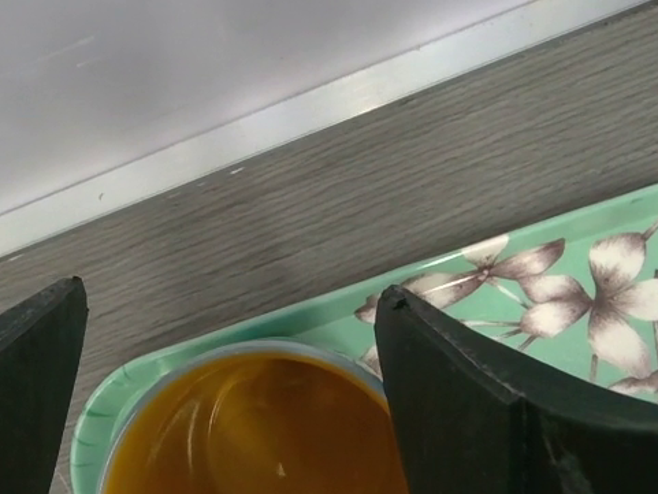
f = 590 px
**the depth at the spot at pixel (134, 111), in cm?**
23.9 cm

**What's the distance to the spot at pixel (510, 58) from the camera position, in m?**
0.281 m

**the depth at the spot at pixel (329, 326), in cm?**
25.9 cm

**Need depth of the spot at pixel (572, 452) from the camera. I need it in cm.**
6.9 cm

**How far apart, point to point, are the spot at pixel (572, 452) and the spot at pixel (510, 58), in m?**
0.245 m

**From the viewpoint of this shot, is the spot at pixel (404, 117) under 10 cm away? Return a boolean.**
false

